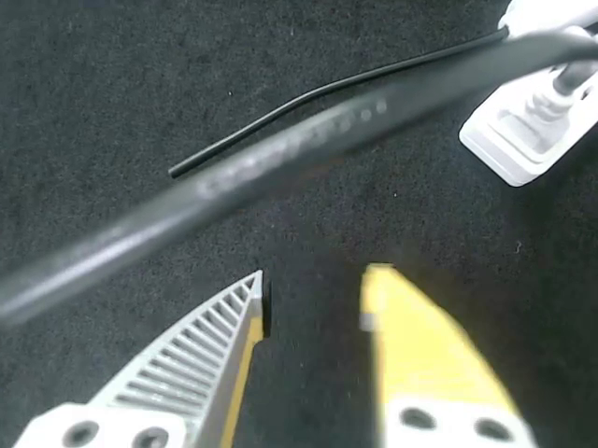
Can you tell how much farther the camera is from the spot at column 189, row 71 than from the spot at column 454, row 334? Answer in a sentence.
The depth of the spot at column 189, row 71 minus the depth of the spot at column 454, row 334 comes out to 7.1 cm.
